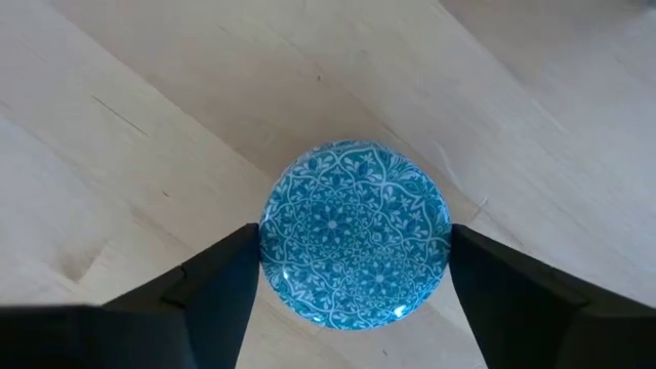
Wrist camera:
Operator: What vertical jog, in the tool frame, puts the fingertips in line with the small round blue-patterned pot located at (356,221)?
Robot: up by 0.4 inches
